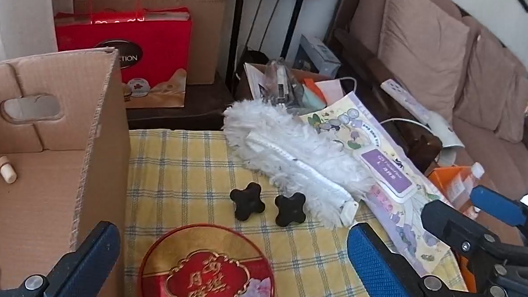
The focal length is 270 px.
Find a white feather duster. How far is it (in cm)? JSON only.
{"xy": [275, 143], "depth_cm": 32.7}
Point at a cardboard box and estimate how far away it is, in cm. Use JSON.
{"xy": [59, 205], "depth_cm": 26.1}
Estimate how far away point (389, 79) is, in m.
0.664
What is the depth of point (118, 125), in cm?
24.1
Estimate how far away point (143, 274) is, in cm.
19.4
